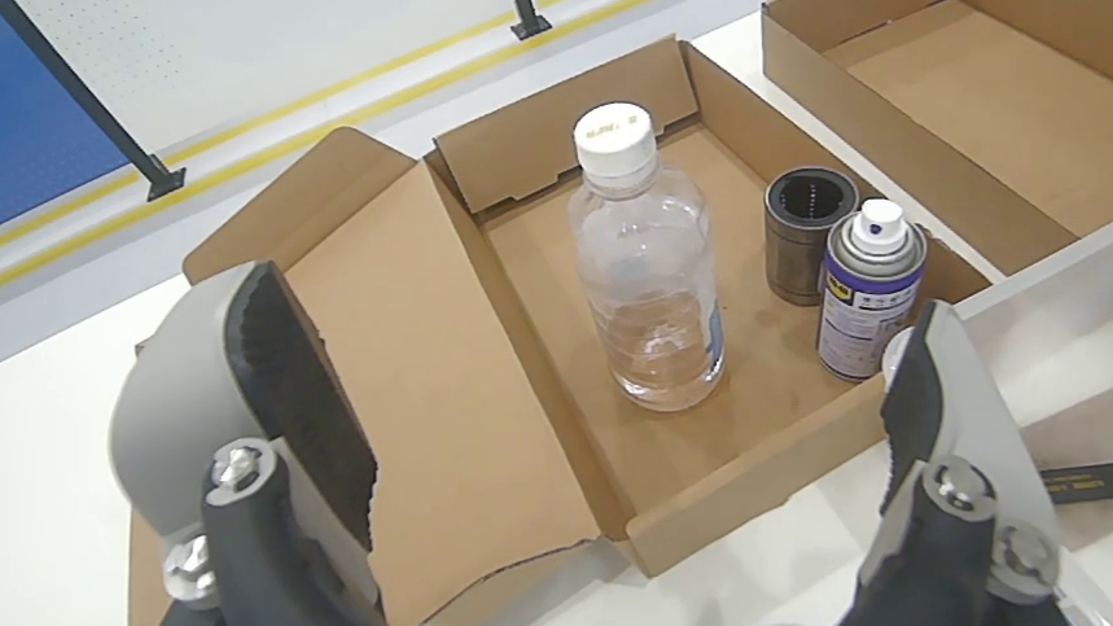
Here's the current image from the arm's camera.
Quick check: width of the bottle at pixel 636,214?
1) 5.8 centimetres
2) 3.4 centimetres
1
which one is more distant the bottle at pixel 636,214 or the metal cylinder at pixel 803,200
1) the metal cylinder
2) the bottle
1
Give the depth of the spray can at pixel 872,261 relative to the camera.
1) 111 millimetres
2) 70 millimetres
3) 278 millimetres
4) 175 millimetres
3
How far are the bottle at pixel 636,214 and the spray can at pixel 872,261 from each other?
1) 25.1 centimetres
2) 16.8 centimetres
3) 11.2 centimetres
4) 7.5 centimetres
3
